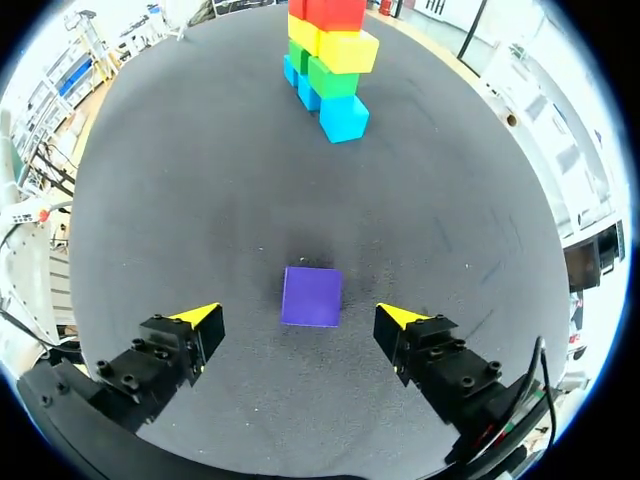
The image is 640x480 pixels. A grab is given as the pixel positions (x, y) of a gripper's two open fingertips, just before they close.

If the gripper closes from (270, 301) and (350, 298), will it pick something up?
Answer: Yes

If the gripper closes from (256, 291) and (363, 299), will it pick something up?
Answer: Yes

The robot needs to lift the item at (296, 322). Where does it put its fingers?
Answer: [[268, 293], [352, 296]]

